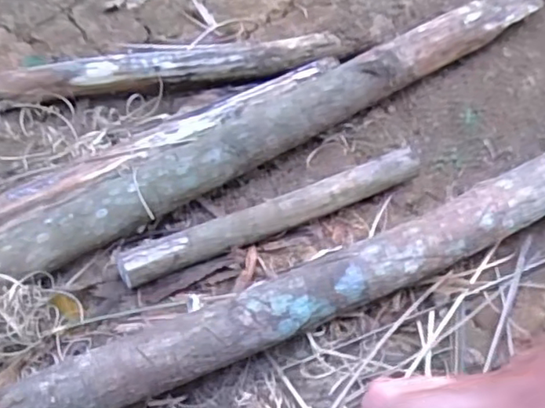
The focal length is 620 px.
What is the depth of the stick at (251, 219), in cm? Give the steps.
Edges: (118, 273), (418, 157)
True size ≈ 37.7 cm
Size in the image = √((418 − 118)² + (273 − 157)²) = 322 px
Depth = focal length × true size / size in the image = 620 × 37.7 / 322 = 72.6 cm
